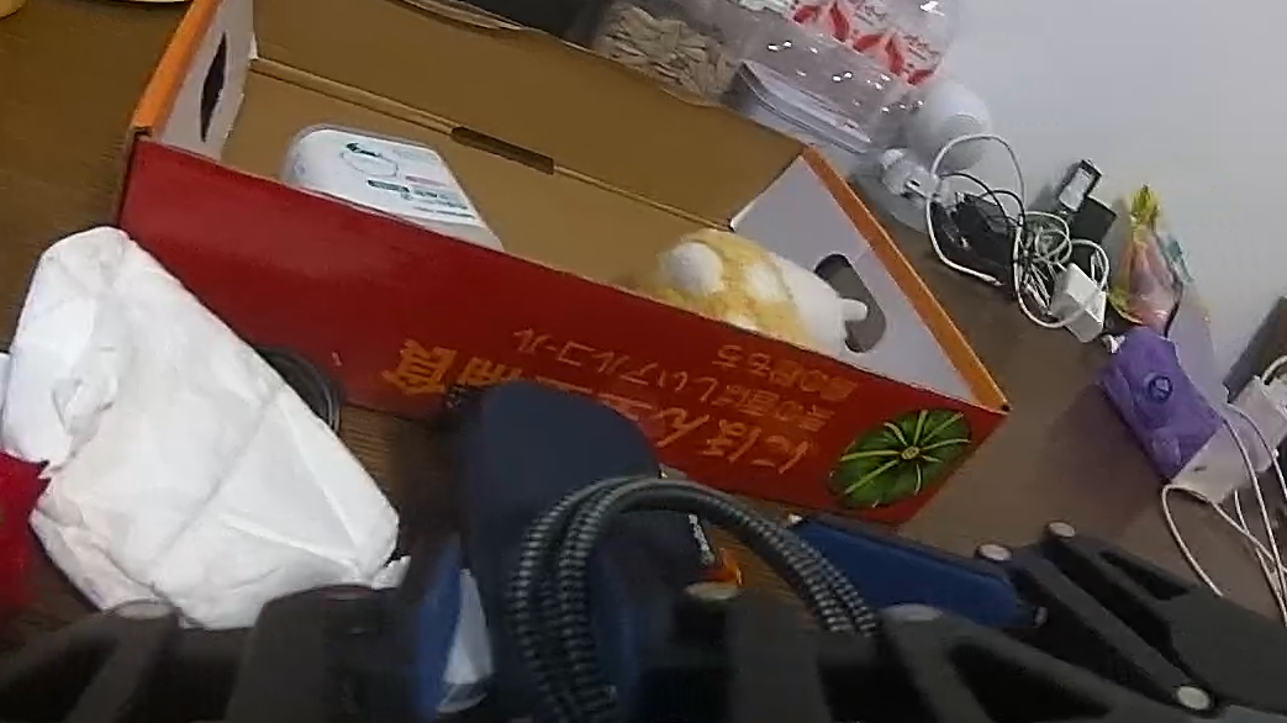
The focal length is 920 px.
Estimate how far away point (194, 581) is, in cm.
19.3
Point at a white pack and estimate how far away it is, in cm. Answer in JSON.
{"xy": [379, 174], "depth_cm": 31.2}
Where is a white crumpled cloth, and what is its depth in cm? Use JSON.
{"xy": [182, 438], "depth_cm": 20.8}
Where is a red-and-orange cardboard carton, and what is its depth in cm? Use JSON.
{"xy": [663, 352], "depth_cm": 28.1}
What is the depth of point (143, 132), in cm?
21.9
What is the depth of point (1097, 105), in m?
0.81
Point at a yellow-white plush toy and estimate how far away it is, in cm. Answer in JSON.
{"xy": [736, 278], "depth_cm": 35.0}
